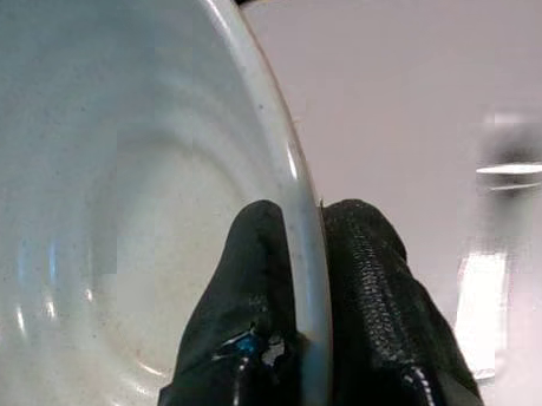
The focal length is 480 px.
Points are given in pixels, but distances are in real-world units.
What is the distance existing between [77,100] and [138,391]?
0.289ft

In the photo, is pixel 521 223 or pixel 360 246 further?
pixel 521 223

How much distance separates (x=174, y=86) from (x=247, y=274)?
6.5 cm

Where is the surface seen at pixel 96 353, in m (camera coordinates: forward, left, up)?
(0.151, 0.054, -0.047)

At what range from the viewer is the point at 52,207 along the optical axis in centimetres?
15.3

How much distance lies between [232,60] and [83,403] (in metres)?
0.128

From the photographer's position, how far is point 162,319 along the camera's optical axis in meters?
0.140

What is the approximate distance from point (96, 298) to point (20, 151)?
0.170 feet

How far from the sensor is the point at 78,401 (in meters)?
0.151

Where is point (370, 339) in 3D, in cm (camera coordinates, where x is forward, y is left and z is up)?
(6.1, -1.3, -1.7)

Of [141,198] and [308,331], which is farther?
[141,198]

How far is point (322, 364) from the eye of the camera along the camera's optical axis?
6.5cm

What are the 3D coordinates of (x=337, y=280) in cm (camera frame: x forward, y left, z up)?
(6.9, -0.9, -1.1)

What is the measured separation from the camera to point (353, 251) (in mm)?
71

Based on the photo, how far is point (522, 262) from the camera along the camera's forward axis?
0.796ft

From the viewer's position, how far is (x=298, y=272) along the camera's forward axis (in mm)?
66

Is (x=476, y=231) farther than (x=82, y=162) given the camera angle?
Yes

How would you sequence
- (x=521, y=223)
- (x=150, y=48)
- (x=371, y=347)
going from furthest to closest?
(x=521, y=223) > (x=150, y=48) > (x=371, y=347)

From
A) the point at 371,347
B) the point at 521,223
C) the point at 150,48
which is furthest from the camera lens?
the point at 521,223

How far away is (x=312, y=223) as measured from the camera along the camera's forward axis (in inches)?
2.58

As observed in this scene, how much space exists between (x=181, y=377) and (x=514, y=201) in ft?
0.839

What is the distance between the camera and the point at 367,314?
0.064 metres

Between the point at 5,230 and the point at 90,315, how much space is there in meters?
0.039
